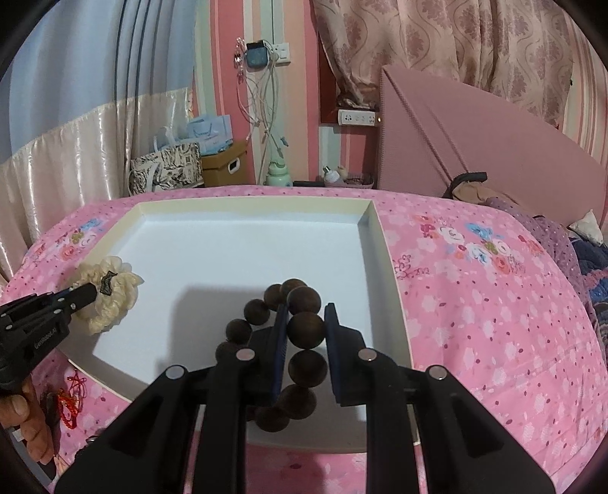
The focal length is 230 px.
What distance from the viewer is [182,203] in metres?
0.278

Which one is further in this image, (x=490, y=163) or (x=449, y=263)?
(x=490, y=163)

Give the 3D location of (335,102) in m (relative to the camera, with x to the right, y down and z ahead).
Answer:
(0.121, -0.574, 0.780)

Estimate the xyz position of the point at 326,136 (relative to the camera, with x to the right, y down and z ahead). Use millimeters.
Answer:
(89, -460, 878)

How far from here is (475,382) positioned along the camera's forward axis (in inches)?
4.47

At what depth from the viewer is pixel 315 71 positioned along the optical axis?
0.707 m

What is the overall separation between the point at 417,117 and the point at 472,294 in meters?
0.765

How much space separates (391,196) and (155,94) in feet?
2.896

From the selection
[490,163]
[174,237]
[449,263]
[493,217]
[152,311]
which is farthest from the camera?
[490,163]

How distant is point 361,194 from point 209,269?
0.745 feet

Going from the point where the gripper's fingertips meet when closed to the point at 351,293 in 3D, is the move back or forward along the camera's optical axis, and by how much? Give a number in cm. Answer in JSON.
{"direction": "forward", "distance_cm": 6.7}

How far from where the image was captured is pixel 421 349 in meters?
0.144

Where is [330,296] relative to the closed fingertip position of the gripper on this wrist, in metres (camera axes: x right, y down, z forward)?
(0.021, 0.003, 0.064)

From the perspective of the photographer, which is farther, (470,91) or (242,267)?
(470,91)

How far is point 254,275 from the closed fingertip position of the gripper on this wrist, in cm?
9.8

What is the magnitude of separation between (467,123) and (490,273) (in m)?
0.819

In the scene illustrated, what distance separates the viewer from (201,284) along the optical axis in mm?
205

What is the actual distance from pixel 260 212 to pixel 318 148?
747mm

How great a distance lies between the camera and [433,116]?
663 millimetres

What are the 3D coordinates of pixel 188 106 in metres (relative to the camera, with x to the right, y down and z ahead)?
(-0.520, -0.641, 0.810)

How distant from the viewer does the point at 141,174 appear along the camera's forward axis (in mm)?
557

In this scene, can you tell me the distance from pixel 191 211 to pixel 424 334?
29.7 cm

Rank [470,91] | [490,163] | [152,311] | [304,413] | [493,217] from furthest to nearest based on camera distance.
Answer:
[490,163] > [470,91] > [493,217] > [152,311] > [304,413]

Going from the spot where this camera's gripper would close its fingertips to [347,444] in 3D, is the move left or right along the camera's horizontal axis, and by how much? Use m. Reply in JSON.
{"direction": "right", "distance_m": 0.024}

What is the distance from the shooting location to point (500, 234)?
253mm

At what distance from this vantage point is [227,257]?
0.771 ft

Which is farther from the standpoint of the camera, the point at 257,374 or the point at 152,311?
the point at 152,311
